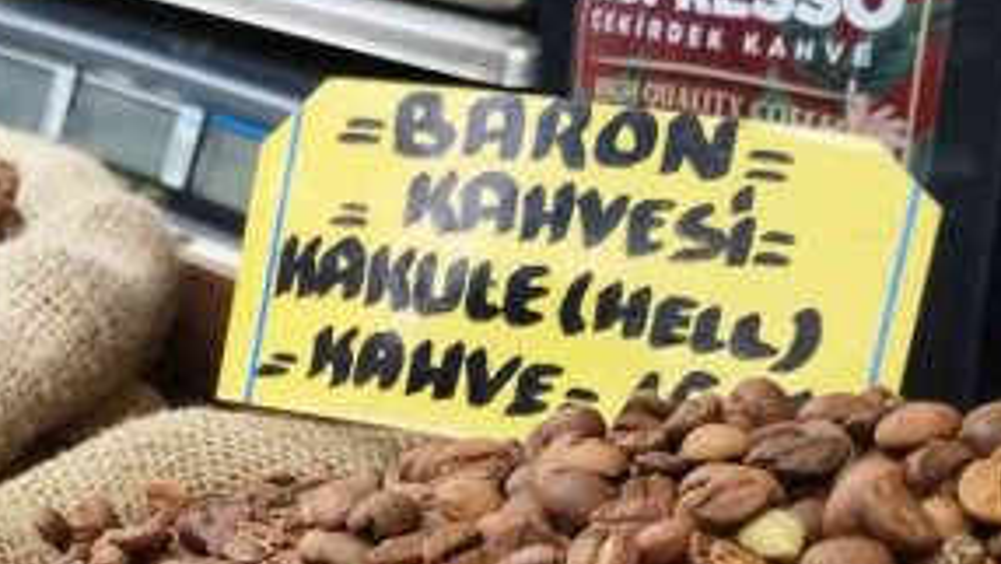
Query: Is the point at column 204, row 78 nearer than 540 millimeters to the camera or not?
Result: no
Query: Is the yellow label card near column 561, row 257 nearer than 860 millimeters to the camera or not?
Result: yes
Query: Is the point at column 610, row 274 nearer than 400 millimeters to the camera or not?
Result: no
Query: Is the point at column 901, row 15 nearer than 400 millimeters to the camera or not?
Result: no
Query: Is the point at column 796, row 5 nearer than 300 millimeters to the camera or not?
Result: no
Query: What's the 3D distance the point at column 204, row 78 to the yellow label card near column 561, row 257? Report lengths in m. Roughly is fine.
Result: 0.21 meters
